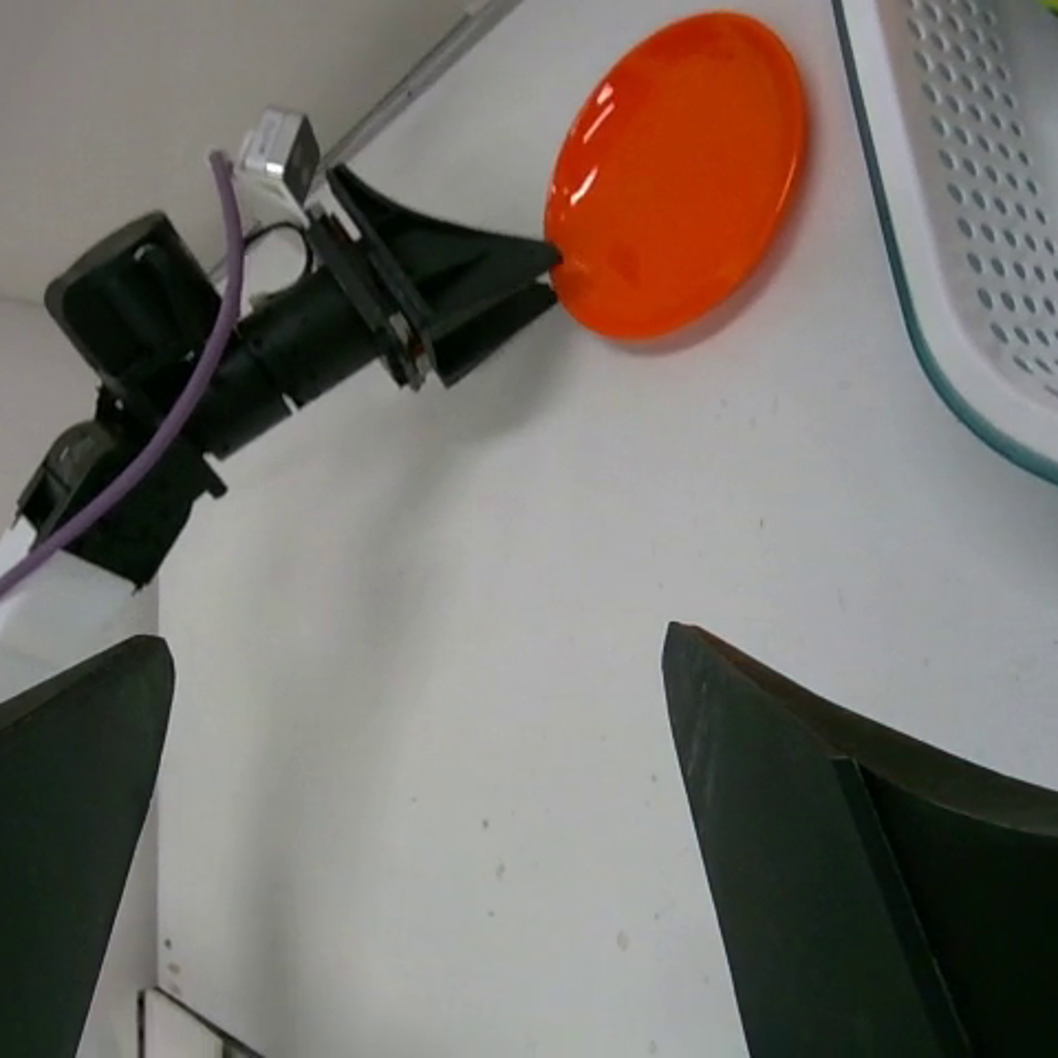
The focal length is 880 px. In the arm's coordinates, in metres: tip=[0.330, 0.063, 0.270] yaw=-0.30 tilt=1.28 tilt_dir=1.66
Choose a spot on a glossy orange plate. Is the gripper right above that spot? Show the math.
Glossy orange plate: pixel (686, 144)
Going straight down, the gripper lands at: (1006, 678)
Gap right in the picture ≈ -0.098 m
Gap up in the picture ≈ 0.258 m
Picture right, in the arm's axes = (cos(yaw), sin(yaw)) = (cos(-0.30), sin(-0.30)) = (0.955, -0.296)
Picture up, in the arm's axes = (-sin(yaw), cos(yaw)) = (0.296, 0.955)
Move = gap right × picture right + gap up × picture up = -0.098 × (0.955, -0.296) + 0.258 × (0.296, 0.955) = (-0.017, 0.275) m
Goal = tip + move = (0.330, 0.063) + (-0.017, 0.275) = (0.313, 0.338) m
Length of the move = √((-0.017)² + 0.275²) = 0.276 m
Lined up (within 0.02 m)? 0.276 ≥ 0.02, so no
